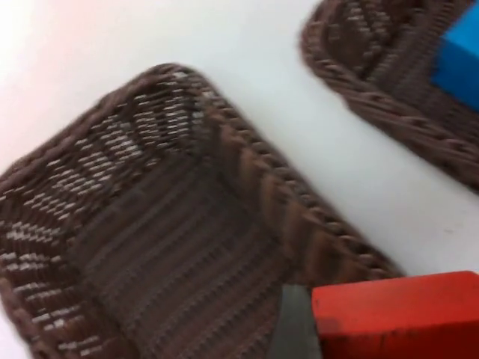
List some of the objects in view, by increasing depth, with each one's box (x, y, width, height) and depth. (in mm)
- blue block: [433, 3, 46, 108], 310 mm
- brown wicker basket: [0, 64, 400, 295], 333 mm
- brown wicker basket: [302, 0, 177, 192], 354 mm

